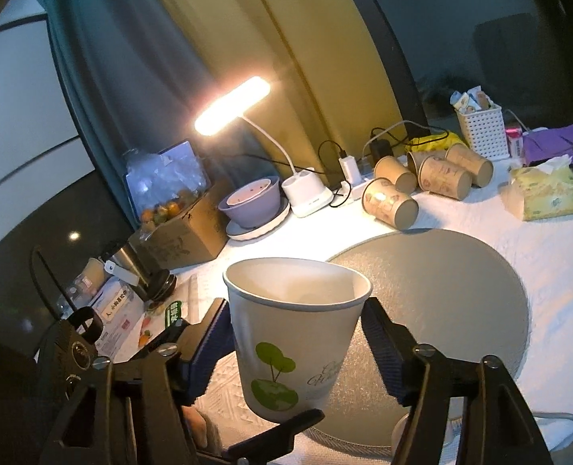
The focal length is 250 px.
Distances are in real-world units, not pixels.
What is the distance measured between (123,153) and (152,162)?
0.470 feet

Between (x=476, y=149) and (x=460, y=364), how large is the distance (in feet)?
1.695

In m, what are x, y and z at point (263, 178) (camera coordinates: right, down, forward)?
(-0.061, -0.143, 0.642)

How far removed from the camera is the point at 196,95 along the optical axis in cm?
51.6

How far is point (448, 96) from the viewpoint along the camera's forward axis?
18.87 inches

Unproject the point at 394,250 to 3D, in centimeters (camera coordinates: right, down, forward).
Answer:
(15.6, 2.6, 33.4)

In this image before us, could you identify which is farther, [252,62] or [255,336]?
[252,62]

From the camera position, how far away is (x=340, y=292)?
13.2cm

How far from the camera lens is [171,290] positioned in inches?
20.59

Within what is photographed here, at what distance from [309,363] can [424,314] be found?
19.7cm

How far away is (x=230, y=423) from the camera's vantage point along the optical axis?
0.208 metres

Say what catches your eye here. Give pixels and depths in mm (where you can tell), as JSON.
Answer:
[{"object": "lit desk lamp", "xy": [235, 106], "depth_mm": 402}, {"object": "round grey mat", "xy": [439, 290], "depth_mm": 240}, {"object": "white table", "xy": [559, 274]}]

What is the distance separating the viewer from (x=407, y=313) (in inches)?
9.47

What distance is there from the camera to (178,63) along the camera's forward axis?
0.464 metres

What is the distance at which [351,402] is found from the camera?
7.23 inches

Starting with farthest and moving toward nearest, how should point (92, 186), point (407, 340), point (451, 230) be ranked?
point (92, 186) > point (451, 230) > point (407, 340)

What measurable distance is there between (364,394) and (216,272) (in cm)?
40.7

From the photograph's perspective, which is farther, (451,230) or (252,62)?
(252,62)
